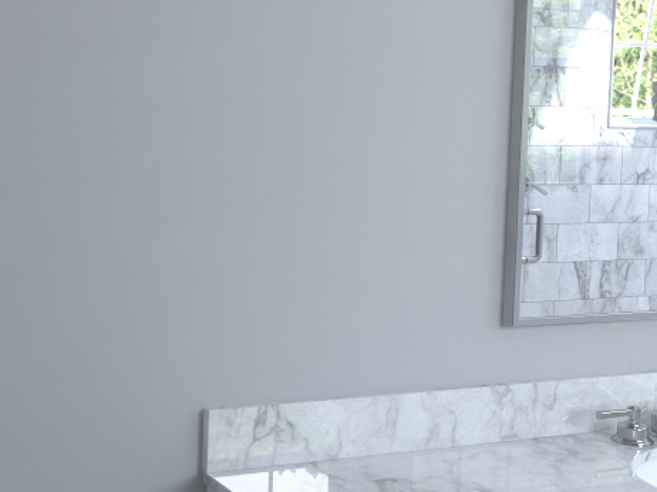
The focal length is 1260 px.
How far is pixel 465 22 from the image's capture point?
2329 millimetres

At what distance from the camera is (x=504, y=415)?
2.45 m

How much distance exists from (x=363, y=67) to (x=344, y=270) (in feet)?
1.20

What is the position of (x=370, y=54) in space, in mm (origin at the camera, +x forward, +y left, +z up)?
(2243, -74, 341)

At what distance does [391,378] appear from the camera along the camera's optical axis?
2348 millimetres

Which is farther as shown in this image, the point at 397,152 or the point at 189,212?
the point at 397,152

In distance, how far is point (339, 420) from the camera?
89.8 inches

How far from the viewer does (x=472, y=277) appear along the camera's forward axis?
2406 mm

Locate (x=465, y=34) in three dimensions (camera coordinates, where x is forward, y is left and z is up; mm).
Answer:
(2333, -252, 390)

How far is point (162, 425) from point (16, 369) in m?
0.28

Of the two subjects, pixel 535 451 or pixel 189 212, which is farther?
pixel 535 451

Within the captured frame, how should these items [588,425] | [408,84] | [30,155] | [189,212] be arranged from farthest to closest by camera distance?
[588,425], [408,84], [189,212], [30,155]

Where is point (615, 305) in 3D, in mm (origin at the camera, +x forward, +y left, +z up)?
(2543, -561, -114)

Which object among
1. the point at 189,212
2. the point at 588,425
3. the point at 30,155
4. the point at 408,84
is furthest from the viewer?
the point at 588,425

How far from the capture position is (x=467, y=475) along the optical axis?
224cm

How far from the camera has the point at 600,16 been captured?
244cm

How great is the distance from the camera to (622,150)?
250 cm

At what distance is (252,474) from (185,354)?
236 mm

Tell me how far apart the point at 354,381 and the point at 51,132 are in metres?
0.73

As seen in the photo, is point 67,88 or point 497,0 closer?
point 67,88

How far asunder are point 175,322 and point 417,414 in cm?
51

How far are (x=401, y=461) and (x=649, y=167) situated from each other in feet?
2.55

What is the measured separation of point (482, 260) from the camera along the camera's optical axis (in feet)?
7.92
